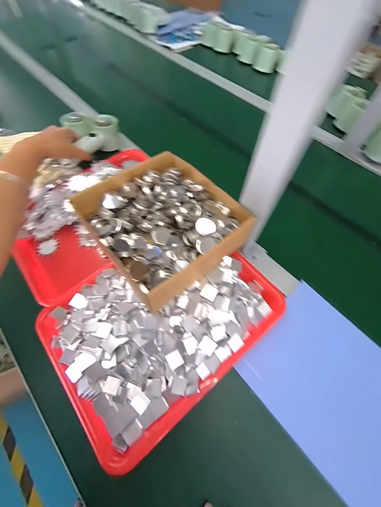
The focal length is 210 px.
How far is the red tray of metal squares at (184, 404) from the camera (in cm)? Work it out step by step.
Edge pixels: (69, 399), (284, 296)
Real span ≈ 37.3 cm
Apparent span = √((284 - 69)² + (399 - 296)²) = 238 px
Depth = focal length · real span / apparent span = 210 · 37.3 / 238 = 32.9 cm
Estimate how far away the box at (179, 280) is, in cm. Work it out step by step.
Edge pixels: (125, 170), (205, 276)
Real span ≈ 21.3 cm
Apparent span = √((205 - 125)² + (276 - 170)²) = 133 px
Depth = focal length · real span / apparent span = 210 · 21.3 / 133 = 33.6 cm
